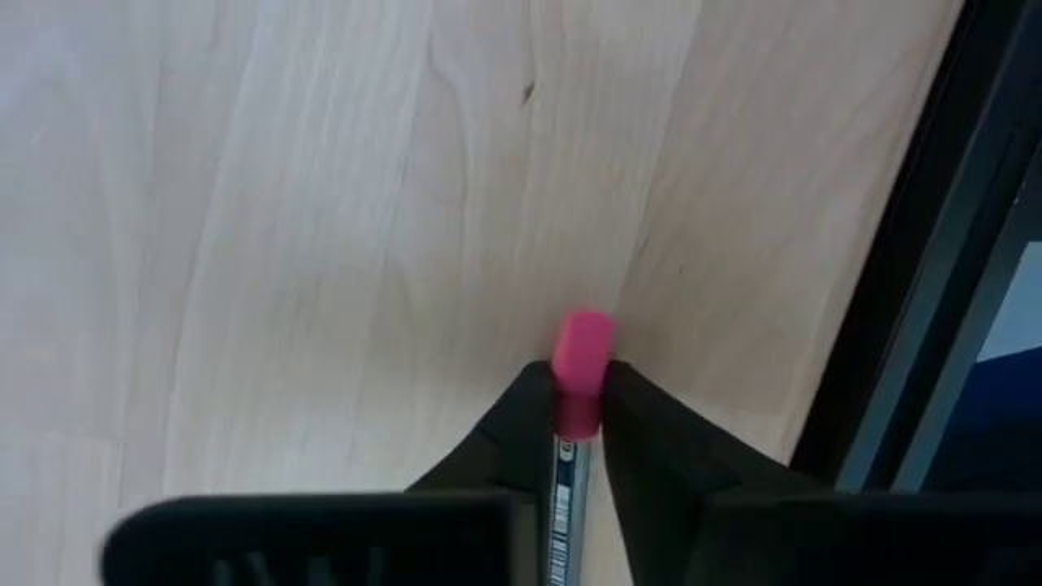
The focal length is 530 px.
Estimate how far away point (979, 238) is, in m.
0.096
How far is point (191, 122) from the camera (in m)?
0.092
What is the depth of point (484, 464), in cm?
6.5
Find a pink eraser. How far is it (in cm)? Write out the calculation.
Location: (583, 341)
Edges: (567, 439), (589, 312)
Apparent size = √((589 - 567)² + (439 - 312)²) = 129 px
Real size ≈ 2.4 cm
Depth = focal length · real size / apparent size = 530 · 2.4 / 129 = 9.9 cm
